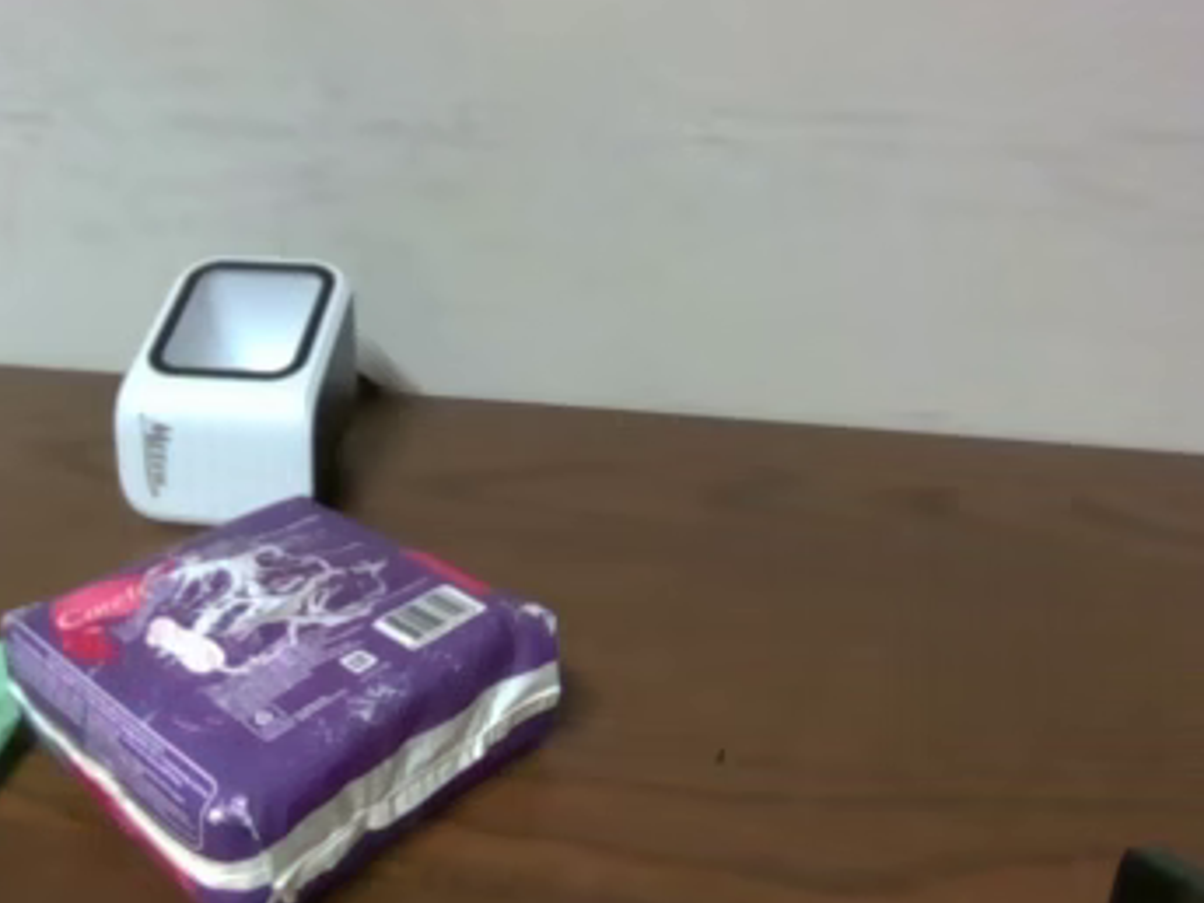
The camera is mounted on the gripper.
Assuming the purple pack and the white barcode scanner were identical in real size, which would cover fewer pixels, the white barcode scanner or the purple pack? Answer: The white barcode scanner
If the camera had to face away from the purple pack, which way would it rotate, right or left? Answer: Right
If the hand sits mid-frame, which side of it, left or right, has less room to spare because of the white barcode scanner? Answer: Left
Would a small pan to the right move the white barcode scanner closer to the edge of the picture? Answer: Yes
